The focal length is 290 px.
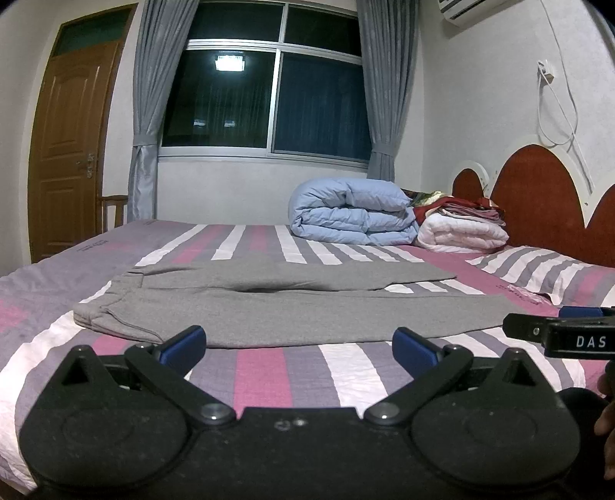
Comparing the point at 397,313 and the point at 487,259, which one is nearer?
the point at 397,313

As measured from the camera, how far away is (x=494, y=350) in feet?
1.153

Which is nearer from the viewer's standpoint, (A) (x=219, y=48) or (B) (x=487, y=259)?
(B) (x=487, y=259)

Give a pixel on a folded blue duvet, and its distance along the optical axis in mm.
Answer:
(352, 212), 1152 mm

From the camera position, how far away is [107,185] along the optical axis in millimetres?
1659

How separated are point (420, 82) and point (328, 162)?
1.149 m

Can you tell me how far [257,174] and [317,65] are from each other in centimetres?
102.3

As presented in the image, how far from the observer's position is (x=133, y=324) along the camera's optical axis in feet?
1.147

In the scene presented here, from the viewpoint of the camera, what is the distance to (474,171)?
1.459 meters

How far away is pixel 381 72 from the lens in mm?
1792

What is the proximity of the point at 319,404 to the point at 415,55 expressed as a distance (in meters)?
2.655

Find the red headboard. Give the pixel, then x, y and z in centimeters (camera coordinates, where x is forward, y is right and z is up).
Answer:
(538, 192), at (97.0, 111.1, 32.9)

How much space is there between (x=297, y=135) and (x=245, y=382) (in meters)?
1.993

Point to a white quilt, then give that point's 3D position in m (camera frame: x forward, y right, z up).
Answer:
(461, 231), at (1.145, 0.721, 0.143)

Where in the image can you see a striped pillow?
[546, 273]

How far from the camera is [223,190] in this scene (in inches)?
74.43

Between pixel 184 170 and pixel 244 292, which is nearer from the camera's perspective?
pixel 244 292

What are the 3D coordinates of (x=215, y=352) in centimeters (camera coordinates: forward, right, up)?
(32.1, -10.3, -10.7)

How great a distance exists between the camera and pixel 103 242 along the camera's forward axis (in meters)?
0.836

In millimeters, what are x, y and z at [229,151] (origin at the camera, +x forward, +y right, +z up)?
(1869, -512, 783)

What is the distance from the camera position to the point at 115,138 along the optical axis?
1.589 meters

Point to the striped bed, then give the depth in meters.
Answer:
(269, 369), 0.301 meters

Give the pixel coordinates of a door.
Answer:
(65, 154)
